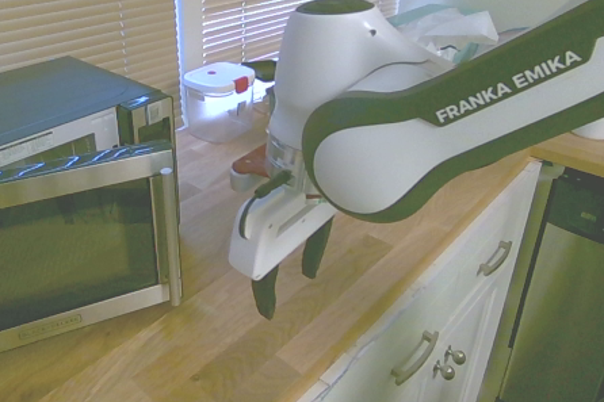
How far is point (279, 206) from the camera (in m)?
0.496
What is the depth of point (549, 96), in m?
0.306
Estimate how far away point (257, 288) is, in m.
0.575
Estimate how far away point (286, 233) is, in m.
0.522
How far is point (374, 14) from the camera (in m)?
0.444
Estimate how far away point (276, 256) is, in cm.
52.4
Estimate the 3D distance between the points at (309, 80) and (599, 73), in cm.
21.2
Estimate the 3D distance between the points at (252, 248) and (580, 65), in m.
0.298
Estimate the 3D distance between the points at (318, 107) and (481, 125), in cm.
15.9
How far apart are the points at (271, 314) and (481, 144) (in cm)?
34.0
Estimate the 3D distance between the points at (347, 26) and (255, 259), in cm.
22.2
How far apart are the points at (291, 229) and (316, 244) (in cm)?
11.5
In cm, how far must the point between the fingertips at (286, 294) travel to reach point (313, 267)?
4.6
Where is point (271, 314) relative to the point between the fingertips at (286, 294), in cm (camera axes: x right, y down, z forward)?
-2.1, 0.8, -4.4
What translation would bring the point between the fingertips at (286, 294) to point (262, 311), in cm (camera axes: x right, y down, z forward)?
-3.1, 0.7, -3.8
